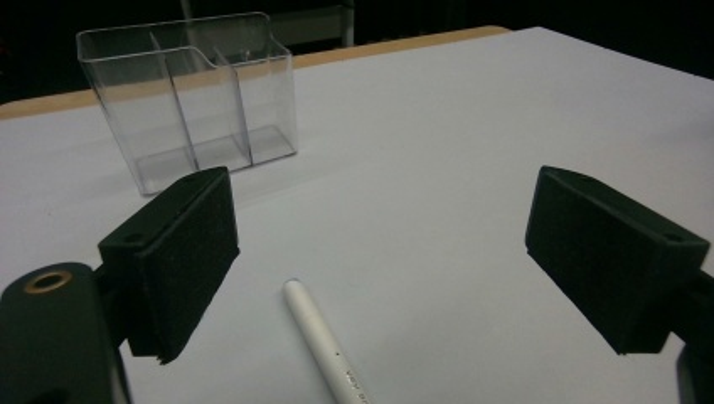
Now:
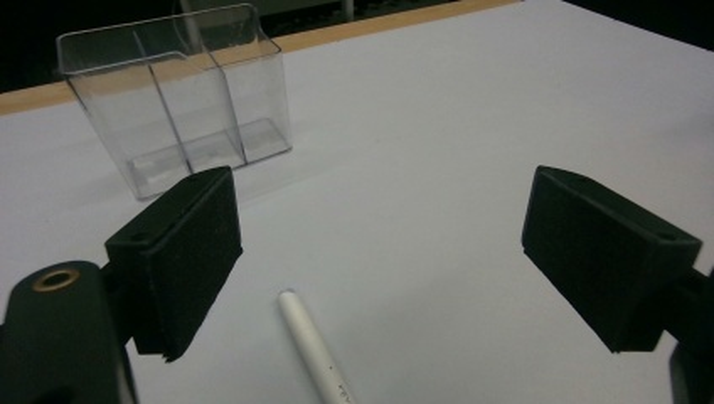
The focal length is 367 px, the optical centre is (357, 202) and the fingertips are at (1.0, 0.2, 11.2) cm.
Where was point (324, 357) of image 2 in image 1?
[330, 344]
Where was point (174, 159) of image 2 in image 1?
[182, 158]
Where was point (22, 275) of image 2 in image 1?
[14, 276]
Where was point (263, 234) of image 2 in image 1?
[267, 230]
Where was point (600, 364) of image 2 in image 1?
[606, 366]
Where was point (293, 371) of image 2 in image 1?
[299, 359]
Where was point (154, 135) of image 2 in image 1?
[164, 134]
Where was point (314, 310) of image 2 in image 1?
[319, 300]
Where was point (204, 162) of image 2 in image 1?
[211, 162]
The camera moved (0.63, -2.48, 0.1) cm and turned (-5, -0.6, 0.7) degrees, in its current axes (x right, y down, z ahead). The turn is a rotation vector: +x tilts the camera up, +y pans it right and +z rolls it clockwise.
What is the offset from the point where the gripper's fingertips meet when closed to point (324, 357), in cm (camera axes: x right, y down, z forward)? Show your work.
Match in image 1: (330, 344)
Lens distortion: small
Without the rotation = (330, 344) rotated by (5, 0.6, -0.7) degrees = (336, 308)
Parallax in y = 308 - 357 = -49 px
Pixels from centre = 308 - 202 = 106 px
Depth = (focal length · move down - pixels from centre · move ahead) / parallax = (367 · (-2.48) - 106 · 0.1) / (-49) = (-910.16 - 10.6) / (-49) = -920.76 / (-49) = 18.8 cm
Right of the camera = (x - centre x) · depth / focal length = (324 - 357) · 18.8 / 367 = -1.7 cm
Down from the camera = (y - centre y) · depth / focal length = (357 - 202) · 18.8 / 367 = 7.9 cm
Offset = (right, down, depth) - fingertips = (-1.7, 7.9, 18.8) - (1.0, 0.2, 11.2) = (-2.7, 7.7, 7.6) cm
Between the fingers? no
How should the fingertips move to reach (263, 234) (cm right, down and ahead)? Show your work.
Match in image 1: (267, 230)
Lens distortion: small
Without the rotation = (267, 230) rotated by (5, 0.6, -0.7) degrees = (271, 199)
Parallax in y = 199 - 234 = -35 px
Pixels from centre = 199 - 202 = -3 px
Depth = (focal length · move down - pixels from centre · move ahead) / parallax = (367 · (-2.48) - (-3) · 0.1) / (-35) = (-910.16 - (-0.3)) / (-35) = -909.86 / (-35) = 26.0 cm
Right of the camera = (x - centre x) · depth / focal length = (263 - 357) · 26.0 / 367 = -6.7 cm
Down from the camera = (y - centre y) · depth / focal length = (234 - 202) · 26.0 / 367 = 2.3 cm
Offset = (right, down, depth) - fingertips = (-6.7, 2.3, 26.0) - (1.0, 0.2, 11.2) = (-7.7, 2.1, 14.8) cm
Between the fingers? no
